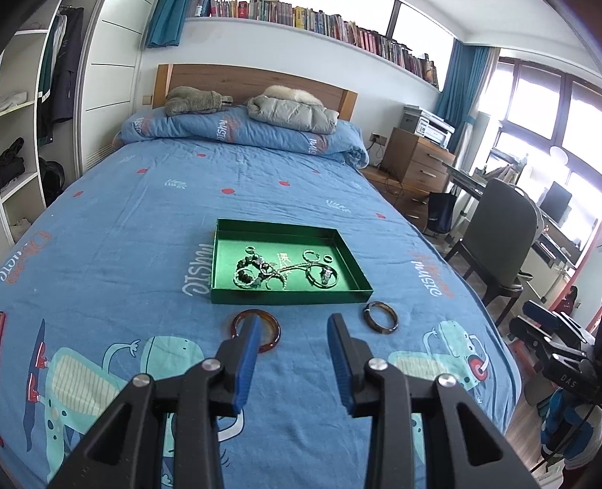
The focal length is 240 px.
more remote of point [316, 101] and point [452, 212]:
point [452, 212]
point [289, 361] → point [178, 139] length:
134 centimeters
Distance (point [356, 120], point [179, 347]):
203 centimeters
